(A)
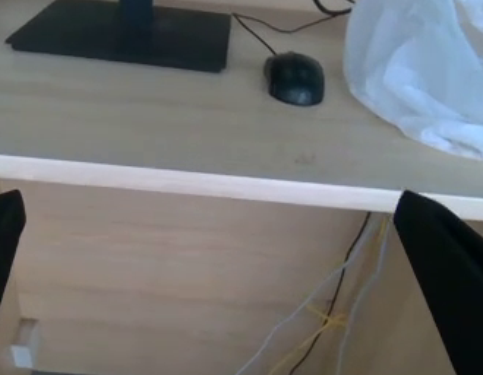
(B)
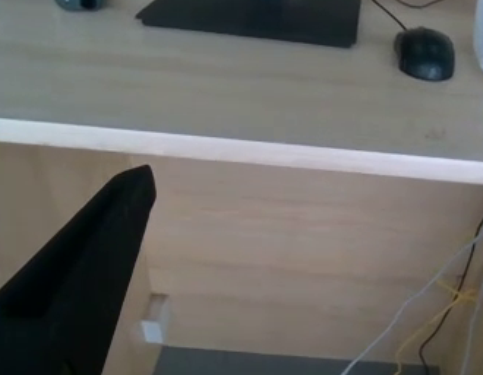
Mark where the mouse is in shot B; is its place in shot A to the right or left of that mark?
left

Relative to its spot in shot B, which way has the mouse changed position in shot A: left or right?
left

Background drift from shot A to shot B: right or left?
right

